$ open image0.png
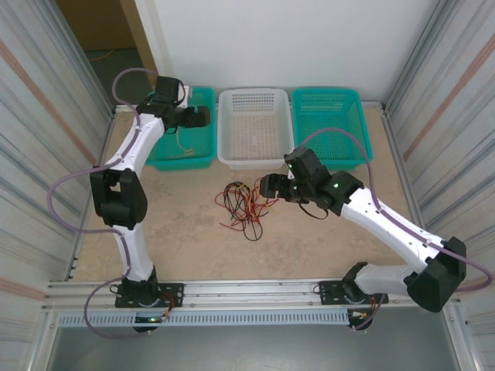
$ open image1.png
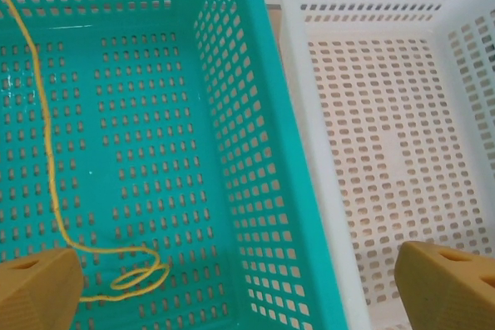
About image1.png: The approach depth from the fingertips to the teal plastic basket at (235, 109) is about 0.160 m.
